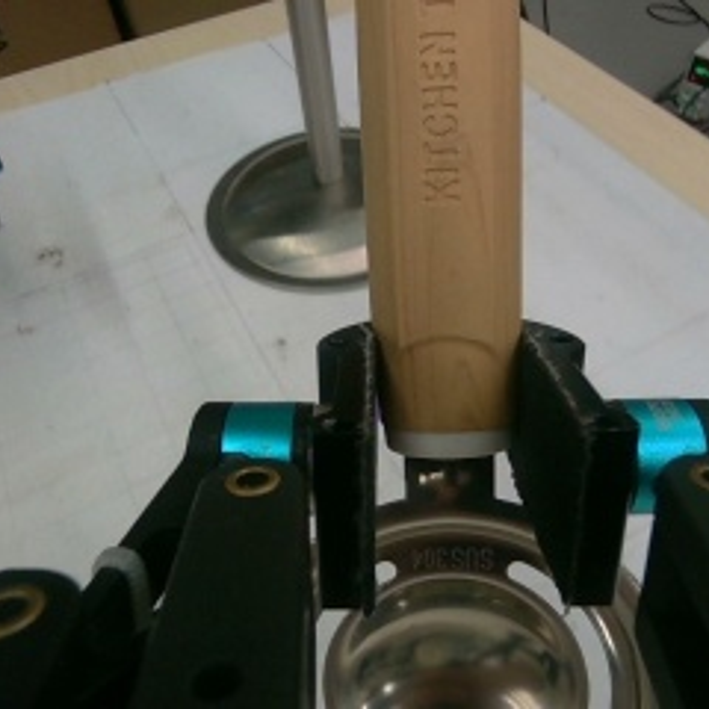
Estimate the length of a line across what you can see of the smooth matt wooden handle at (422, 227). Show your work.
Actual size ≈ 2.3 cm
Opposite edges: (370, 227), (521, 227)
Size in pixels = 521 - 370 = 151 px
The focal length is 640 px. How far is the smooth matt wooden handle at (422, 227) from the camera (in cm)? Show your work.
Distance = focal length * actual size / size in pixels = 640 * 2.3 / 151 = 9.7 cm
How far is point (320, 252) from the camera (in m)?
0.354
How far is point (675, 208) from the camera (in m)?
0.367
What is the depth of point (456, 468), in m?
0.102
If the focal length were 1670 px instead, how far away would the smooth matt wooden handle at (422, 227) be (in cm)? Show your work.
Distance = focal length * actual size / size in pixels = 1670 * 2.3 / 151 = 25.4 cm
